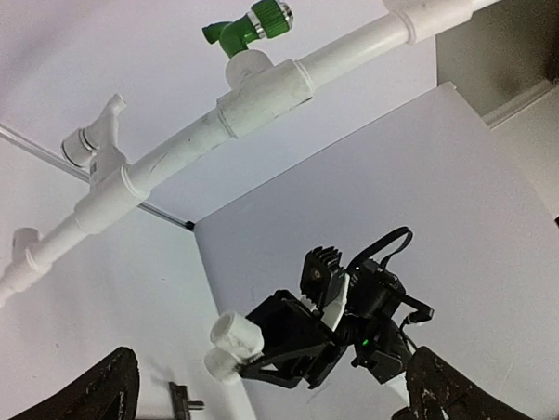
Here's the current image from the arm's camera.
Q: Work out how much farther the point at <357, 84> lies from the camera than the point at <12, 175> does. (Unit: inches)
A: Approx. 13.8 inches.
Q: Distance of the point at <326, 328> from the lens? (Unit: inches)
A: Approx. 11.9 inches.
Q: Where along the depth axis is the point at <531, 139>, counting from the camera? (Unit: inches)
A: Approx. 45.5 inches.
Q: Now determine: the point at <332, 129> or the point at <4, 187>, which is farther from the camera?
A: The point at <332, 129>.
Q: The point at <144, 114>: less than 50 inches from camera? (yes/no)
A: Yes.
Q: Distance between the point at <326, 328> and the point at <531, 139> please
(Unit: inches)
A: Approx. 59.4 inches.
